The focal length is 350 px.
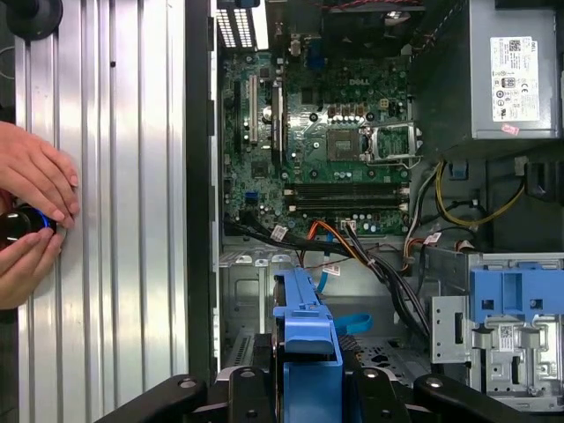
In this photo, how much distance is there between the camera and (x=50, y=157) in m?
0.465

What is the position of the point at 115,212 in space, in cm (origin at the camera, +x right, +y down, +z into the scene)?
(-23.1, -0.5, 48.5)

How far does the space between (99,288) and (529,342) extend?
507 mm

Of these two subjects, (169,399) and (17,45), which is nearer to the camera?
(169,399)

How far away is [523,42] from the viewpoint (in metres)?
0.317

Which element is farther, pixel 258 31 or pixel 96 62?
pixel 96 62

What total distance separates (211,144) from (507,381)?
345mm

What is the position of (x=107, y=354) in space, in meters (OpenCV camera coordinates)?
(-0.240, 0.192, 0.481)

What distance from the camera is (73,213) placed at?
0.481 m

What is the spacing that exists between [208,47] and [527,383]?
1.383ft

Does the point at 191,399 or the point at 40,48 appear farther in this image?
the point at 40,48

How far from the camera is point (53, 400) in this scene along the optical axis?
48.0 cm

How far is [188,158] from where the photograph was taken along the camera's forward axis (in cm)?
30.5

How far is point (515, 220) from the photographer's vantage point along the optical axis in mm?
402

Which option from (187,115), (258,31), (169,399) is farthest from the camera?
(258,31)

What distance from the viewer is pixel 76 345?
48.1 centimetres

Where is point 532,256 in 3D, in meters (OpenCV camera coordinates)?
(0.225, 0.036, 0.308)

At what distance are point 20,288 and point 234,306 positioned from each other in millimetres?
273

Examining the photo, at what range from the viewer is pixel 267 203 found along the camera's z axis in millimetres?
461

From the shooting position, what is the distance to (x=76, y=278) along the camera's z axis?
0.483m

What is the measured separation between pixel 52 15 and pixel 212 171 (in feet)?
1.278

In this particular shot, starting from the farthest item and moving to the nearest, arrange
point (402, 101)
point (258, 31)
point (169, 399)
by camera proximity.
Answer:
1. point (402, 101)
2. point (258, 31)
3. point (169, 399)

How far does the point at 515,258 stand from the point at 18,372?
0.628m
